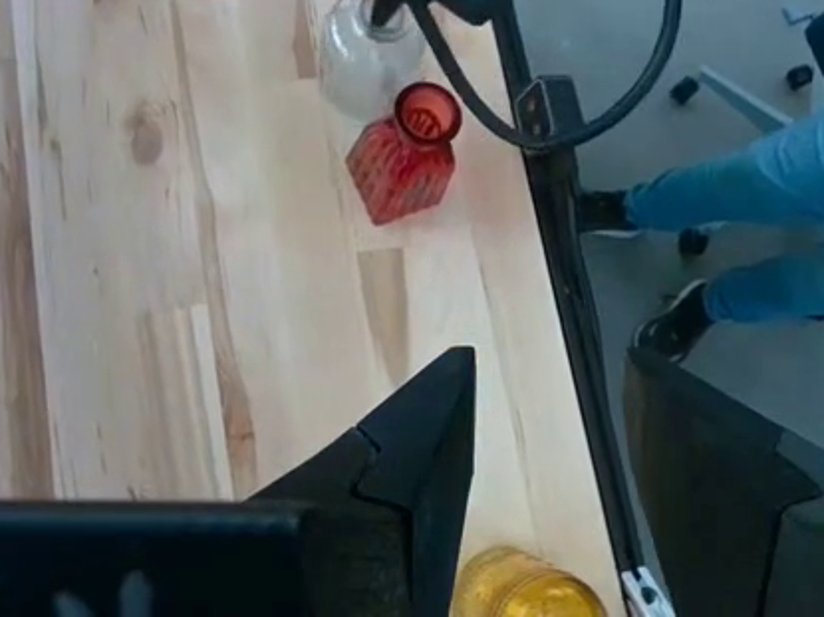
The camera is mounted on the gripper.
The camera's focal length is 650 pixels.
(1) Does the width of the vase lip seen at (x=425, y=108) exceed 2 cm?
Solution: Yes
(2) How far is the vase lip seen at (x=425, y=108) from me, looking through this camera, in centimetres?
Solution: Approximately 34.9 cm
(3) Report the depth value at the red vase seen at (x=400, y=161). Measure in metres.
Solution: Approximately 0.380 m
